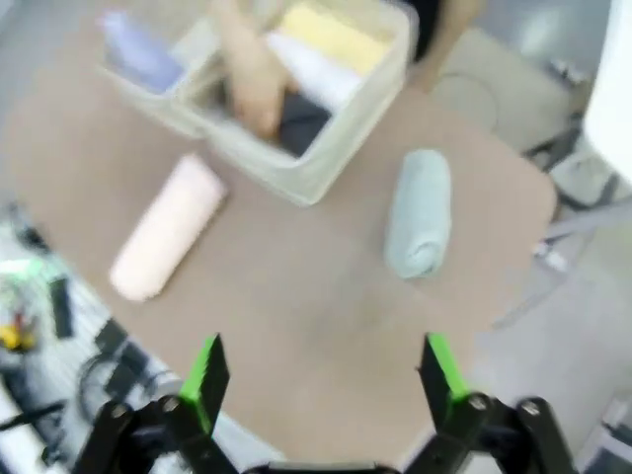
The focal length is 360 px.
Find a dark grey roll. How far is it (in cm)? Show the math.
Location: (297, 122)
Edges: (281, 146), (311, 100)
Apparent size = sqrt((311 - 281)^2 + (146 - 100)^2) = 55 px
Physical size: about 7.8 cm
Distance = focal length * physical size / apparent size = 360 * 7.8 / 55 = 51.1 cm
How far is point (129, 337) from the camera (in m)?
0.677
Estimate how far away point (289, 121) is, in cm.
47.5
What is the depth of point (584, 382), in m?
1.242
